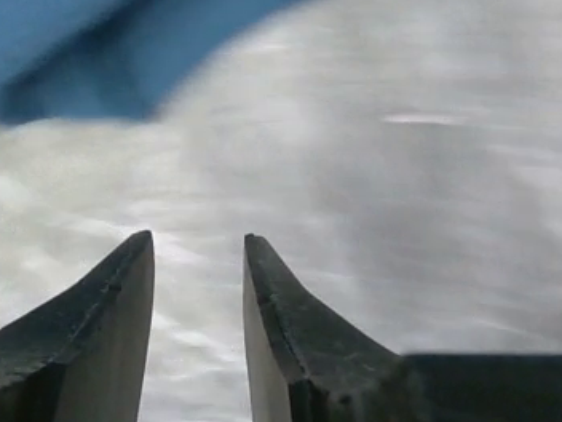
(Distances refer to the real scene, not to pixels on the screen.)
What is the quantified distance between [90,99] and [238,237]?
7.5 cm

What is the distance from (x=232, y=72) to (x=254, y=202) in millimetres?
51

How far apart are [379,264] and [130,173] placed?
0.096 m

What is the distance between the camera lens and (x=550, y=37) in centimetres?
17.3

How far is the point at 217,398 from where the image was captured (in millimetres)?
302

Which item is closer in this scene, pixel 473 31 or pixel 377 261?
pixel 473 31

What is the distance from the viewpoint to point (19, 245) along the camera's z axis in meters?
0.260

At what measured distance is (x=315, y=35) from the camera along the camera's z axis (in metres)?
0.182

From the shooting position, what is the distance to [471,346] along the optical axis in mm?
250

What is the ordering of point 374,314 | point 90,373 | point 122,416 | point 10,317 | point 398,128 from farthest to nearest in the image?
1. point 10,317
2. point 374,314
3. point 398,128
4. point 122,416
5. point 90,373

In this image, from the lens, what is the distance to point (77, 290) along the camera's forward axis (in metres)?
0.104

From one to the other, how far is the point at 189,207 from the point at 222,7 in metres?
0.081

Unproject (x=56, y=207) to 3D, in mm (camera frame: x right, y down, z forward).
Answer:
(-89, -2, 243)

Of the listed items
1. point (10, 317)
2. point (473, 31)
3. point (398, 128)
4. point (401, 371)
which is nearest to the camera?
point (401, 371)

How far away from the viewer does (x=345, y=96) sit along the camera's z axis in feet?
0.632

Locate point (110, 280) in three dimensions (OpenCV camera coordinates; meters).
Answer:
(-0.030, 0.012, 0.108)

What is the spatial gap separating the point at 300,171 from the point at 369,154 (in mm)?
24

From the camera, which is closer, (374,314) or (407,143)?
(407,143)

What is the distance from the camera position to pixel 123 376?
0.336 ft

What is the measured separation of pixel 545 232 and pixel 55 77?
6.54 inches

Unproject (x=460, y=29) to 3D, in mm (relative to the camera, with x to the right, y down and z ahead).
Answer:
(49, -50, 174)

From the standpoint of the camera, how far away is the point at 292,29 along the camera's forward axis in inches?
7.14

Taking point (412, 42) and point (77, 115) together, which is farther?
point (77, 115)
